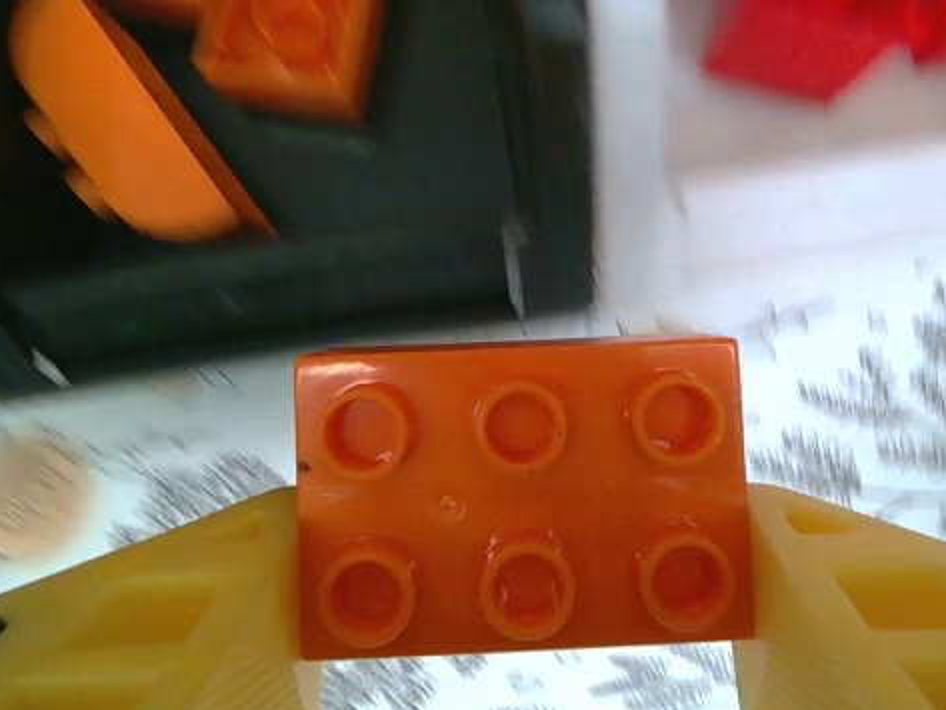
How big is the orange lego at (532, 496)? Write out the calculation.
True size ~ 4.6 cm
Edge pixels: (301, 506), (745, 488)
Size in pixels = sqrt((745 - 301)**2 + (506 - 488)**2) = 444 px
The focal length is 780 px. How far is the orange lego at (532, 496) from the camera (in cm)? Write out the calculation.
Depth = focal length * true size / size in pixels = 780 * 4.6 / 444 = 8.1 cm
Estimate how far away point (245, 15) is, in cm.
16.7
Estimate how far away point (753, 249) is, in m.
0.144
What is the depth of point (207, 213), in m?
0.151
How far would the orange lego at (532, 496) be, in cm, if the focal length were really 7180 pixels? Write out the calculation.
Depth = focal length * true size / size in pixels = 7180 * 4.6 / 444 = 74.4 cm
